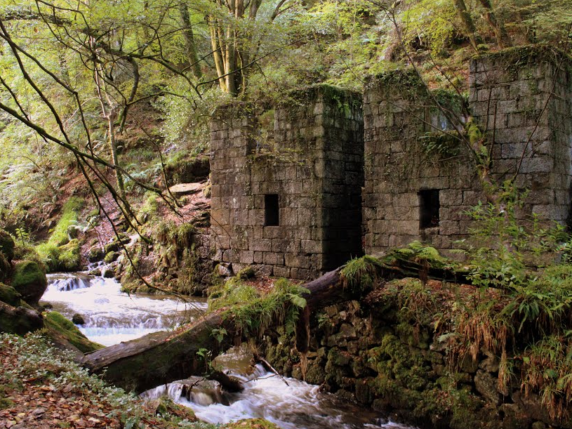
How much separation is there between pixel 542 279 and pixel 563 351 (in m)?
0.78

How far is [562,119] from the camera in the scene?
7.15 meters

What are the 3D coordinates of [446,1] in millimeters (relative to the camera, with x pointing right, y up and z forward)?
(3348, 4466, 10065)

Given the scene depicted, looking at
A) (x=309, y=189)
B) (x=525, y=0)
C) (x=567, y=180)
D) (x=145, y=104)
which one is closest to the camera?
(x=567, y=180)

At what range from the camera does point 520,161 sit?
6.40 m

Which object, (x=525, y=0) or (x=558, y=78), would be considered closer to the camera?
(x=558, y=78)

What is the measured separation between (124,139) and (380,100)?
452 inches

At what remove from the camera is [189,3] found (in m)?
8.63

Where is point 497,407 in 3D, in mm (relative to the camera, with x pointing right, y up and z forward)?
(2221, -2022, 5054)

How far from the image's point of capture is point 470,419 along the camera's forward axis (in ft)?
17.0

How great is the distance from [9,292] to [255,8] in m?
10.2

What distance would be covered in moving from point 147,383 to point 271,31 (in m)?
8.30

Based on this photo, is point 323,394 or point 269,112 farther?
point 269,112

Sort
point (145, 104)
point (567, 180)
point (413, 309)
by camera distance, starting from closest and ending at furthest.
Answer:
point (413, 309) < point (567, 180) < point (145, 104)

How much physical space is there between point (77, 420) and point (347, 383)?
3.80m

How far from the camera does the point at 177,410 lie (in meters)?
4.51

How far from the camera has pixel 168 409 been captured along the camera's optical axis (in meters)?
4.46

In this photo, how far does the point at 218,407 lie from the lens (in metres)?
5.78

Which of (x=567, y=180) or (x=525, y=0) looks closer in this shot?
(x=567, y=180)

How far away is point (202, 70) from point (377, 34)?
5962 millimetres

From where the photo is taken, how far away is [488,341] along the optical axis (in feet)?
16.6

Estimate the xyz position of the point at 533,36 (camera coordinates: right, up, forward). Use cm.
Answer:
(562, 406, 1095)

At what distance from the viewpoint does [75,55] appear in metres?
11.5
